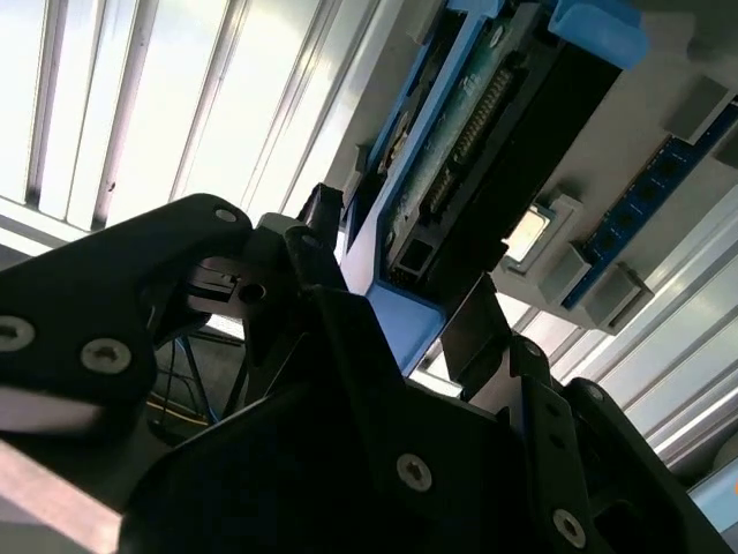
**Please verify whether the lens is less than 20 cm from the point at x=404, y=246. Return a boolean.**
true

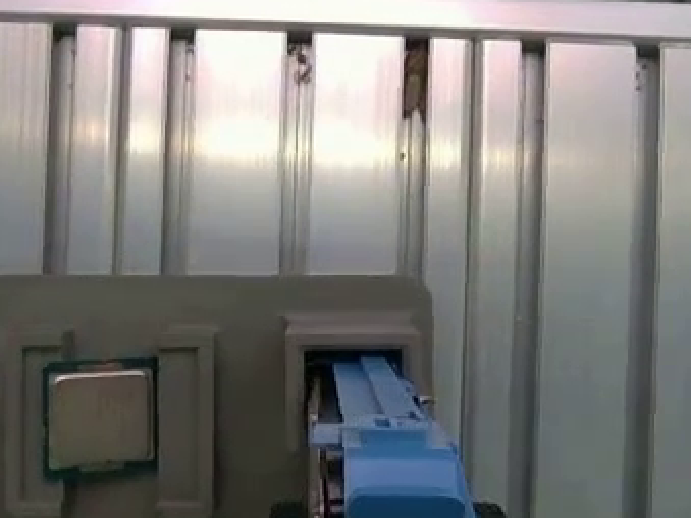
**Please verify whether the lens is less than 50 cm from the point at x=186, y=239. Return a boolean.**
true

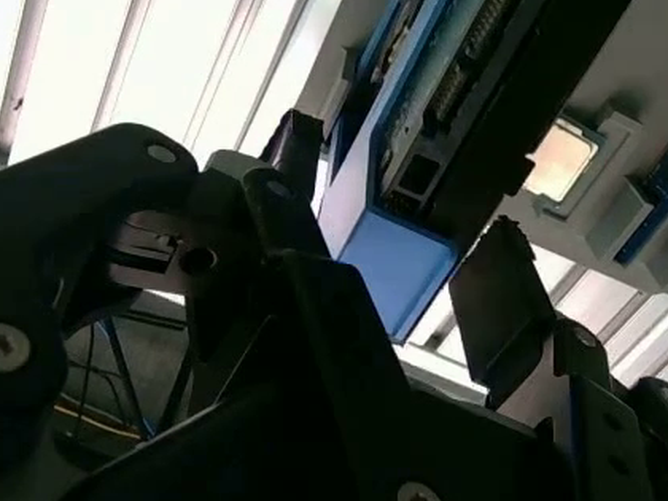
**Please verify whether the lens is less than 23 cm from the point at x=226, y=193. Return a boolean.**
true

